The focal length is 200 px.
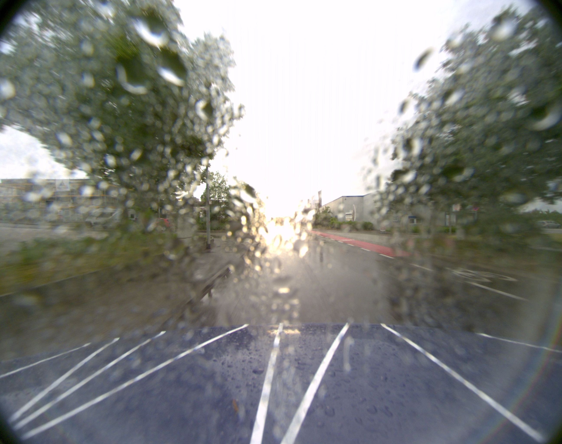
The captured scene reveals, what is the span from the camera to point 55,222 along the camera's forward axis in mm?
29374

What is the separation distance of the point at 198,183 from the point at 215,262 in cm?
906

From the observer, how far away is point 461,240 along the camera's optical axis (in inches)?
413

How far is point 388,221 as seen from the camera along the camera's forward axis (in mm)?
29592

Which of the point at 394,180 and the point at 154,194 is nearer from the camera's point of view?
the point at 394,180

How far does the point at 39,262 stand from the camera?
174 inches

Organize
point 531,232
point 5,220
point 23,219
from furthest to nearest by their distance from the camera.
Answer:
point 23,219 > point 5,220 > point 531,232

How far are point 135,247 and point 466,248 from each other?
12163 mm

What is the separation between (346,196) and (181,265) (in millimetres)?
32636

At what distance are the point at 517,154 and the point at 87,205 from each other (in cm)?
5177

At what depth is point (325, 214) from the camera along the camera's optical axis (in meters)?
35.4

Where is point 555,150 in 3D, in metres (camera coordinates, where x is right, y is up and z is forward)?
(9.43, 2.54, 6.81)

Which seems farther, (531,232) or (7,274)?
(531,232)

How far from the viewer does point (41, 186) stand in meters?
36.6

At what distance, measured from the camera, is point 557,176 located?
6569mm

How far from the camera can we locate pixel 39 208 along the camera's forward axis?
34090 mm

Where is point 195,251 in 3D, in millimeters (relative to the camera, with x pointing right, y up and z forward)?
(-3819, -1187, 8712)

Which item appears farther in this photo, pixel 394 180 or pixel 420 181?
pixel 394 180

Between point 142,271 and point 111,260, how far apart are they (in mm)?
882

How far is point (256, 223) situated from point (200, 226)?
56.2 ft

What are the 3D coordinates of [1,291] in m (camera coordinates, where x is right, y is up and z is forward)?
(-4.45, -1.06, 3.13)

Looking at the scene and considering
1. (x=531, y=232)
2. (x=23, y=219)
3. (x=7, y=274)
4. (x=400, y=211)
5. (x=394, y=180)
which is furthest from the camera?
(x=23, y=219)

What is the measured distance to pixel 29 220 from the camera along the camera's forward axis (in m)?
29.7
